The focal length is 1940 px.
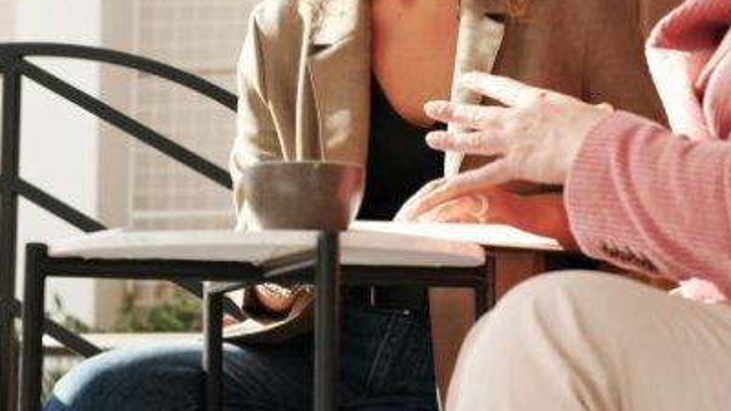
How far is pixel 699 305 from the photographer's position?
4.76 ft

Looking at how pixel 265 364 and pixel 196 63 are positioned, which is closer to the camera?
pixel 265 364

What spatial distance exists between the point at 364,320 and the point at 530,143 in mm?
576

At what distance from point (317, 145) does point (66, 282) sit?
242 cm

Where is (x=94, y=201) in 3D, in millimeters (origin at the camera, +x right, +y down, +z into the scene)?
(-645, -10, 4658)

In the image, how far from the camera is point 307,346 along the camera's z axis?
7.03 ft

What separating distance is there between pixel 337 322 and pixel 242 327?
63cm

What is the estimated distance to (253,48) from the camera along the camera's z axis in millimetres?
2329

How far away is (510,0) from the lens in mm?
2226

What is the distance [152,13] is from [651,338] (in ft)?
11.7

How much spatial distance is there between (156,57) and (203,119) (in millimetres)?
194

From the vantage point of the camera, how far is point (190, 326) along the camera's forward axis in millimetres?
4597

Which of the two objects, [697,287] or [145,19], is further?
[145,19]

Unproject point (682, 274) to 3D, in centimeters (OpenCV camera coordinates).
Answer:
(25, 6, 155)

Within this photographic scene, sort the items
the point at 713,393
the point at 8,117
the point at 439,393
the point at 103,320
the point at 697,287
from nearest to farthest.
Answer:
the point at 713,393
the point at 697,287
the point at 439,393
the point at 8,117
the point at 103,320

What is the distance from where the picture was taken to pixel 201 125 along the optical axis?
4.79 metres

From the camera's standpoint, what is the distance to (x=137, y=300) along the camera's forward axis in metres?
4.75

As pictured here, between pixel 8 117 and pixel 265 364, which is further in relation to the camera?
pixel 8 117

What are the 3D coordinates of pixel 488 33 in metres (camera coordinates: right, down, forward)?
(0.14, -0.20, 2.20)

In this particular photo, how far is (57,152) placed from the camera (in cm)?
469

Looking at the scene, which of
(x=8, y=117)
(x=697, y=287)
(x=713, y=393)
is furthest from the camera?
(x=8, y=117)

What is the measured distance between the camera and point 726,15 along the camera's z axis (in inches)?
71.3

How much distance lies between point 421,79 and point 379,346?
0.34m
